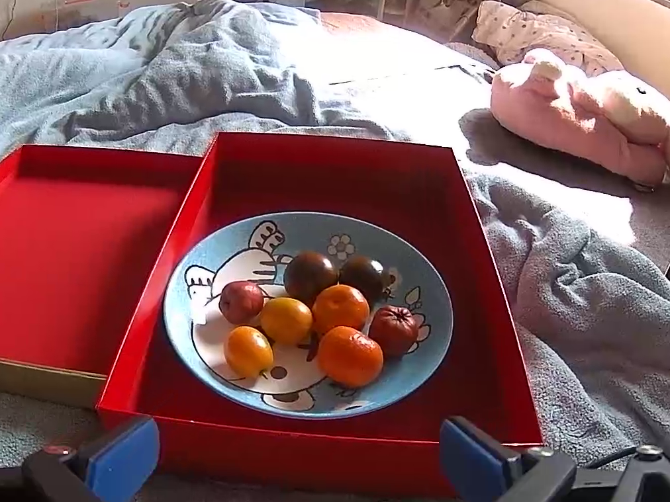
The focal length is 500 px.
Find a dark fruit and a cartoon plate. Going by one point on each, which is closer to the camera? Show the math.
Dark fruit: pixel (240, 300), depth ≈ 34.4 cm
Cartoon plate: pixel (255, 249), depth ≈ 40.3 cm
Depths: 34.4 < 40.3
Answer: dark fruit
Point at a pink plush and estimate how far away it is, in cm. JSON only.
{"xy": [612, 121], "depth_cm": 68.1}
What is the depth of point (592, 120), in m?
0.681
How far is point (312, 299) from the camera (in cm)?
35.7
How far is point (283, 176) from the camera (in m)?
0.475
